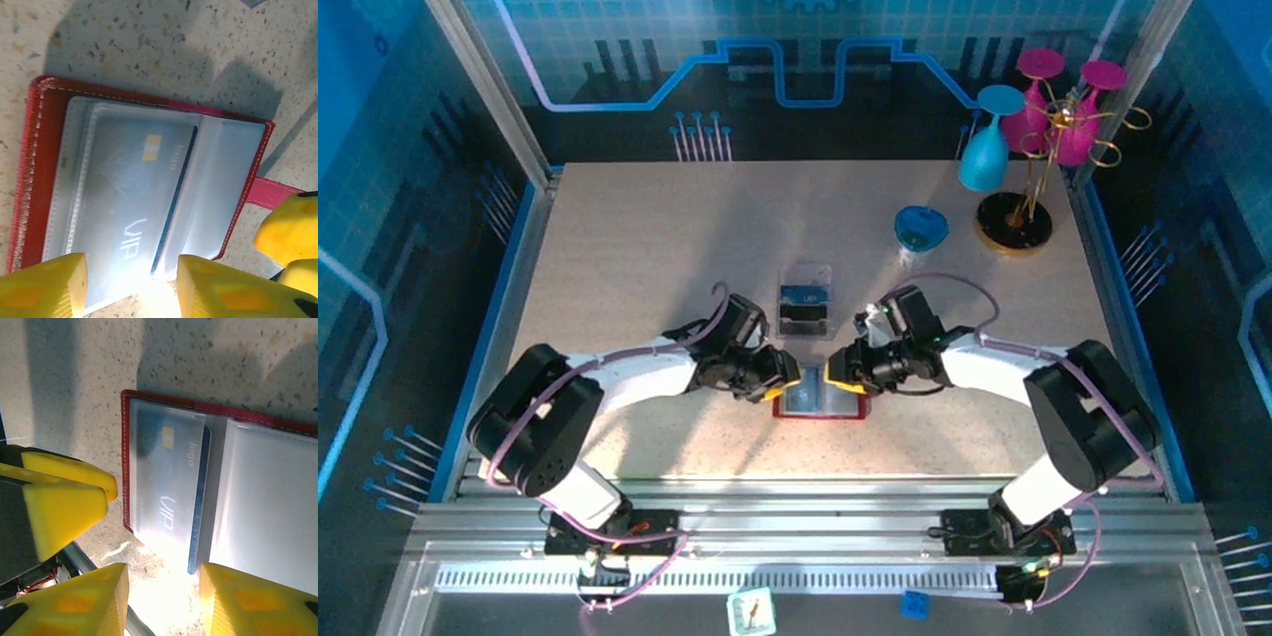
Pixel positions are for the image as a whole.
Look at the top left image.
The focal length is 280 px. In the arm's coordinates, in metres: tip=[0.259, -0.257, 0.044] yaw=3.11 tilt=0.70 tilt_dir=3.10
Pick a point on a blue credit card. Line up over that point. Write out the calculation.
Blue credit card: at (128, 181)
Where the gripper would land: (94, 233)
Gap right in the image: about 0.016 m
Gap up in the image: about 0.018 m
Image right, in the arm's axes = (cos(yaw), sin(yaw)) = (cos(3.11), sin(3.11)) = (-1.000, 0.032)
Image up, in the arm's axes = (-sin(yaw), cos(yaw)) = (-0.032, -1.000)
Move = gap right * image right + gap up * image up = 0.016 * (-1.000, 0.032) + 0.018 * (-0.032, -1.000) = (-0.017, -0.017) m
Goal = tip + move = (0.259, -0.257) + (-0.017, -0.017) = (0.242, -0.274) m
Length of the move = sqrt((-0.017)^2 + (-0.017)^2) = 0.024 m
Lined up already (within 0.02 m)? 0.024 >= 0.02, so no
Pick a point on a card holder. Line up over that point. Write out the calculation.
Card holder: at (36, 145)
Where the gripper would land: (94, 233)
Gap right in the image: about -0.016 m
Gap up in the image: about 0.041 m
Image right, in the arm's axes = (cos(yaw), sin(yaw)) = (cos(3.11), sin(3.11)) = (-1.000, 0.032)
Image up, in the arm's axes = (-sin(yaw), cos(yaw)) = (-0.032, -1.000)
Move = gap right * image right + gap up * image up = -0.016 * (-1.000, 0.032) + 0.041 * (-0.032, -1.000) = (0.015, -0.042) m
Goal = tip + move = (0.259, -0.257) + (0.015, -0.042) = (0.274, -0.299) m
Length of the move = sqrt(0.015^2 + (-0.042)^2) = 0.045 m
Lined up already (within 0.02 m)? 0.045 >= 0.02, so no
